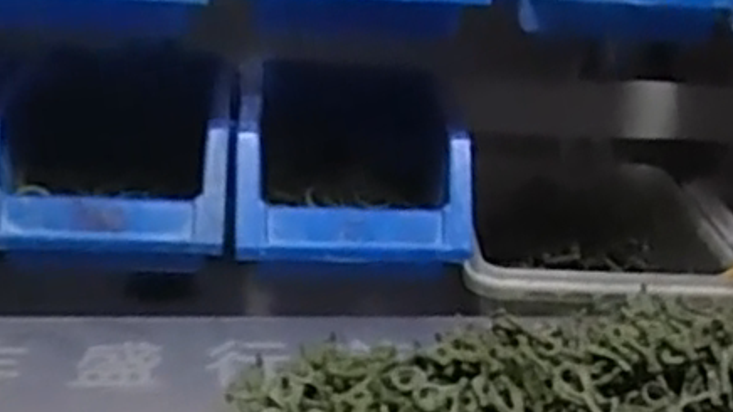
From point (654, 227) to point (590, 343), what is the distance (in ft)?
0.88

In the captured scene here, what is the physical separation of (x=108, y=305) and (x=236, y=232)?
0.26 meters

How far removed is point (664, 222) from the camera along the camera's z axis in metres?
0.69

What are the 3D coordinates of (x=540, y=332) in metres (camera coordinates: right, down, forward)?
(0.077, 0.056, 0.459)

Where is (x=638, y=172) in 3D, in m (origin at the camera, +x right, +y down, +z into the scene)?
(0.183, -0.023, 0.693)

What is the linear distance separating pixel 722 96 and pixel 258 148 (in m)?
0.33

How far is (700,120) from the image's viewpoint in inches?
27.44

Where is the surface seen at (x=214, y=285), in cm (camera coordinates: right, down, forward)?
(-10.8, 5.7, 76.6)

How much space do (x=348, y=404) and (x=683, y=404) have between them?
0.464ft

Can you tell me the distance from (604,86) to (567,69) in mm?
30

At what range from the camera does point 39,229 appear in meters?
0.52

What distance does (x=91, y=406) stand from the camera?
0.46 m

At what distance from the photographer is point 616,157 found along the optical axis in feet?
2.28

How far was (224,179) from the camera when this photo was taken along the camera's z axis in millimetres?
538

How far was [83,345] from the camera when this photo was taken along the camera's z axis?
0.50 metres

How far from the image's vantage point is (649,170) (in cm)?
69.3

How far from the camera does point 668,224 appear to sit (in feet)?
2.26
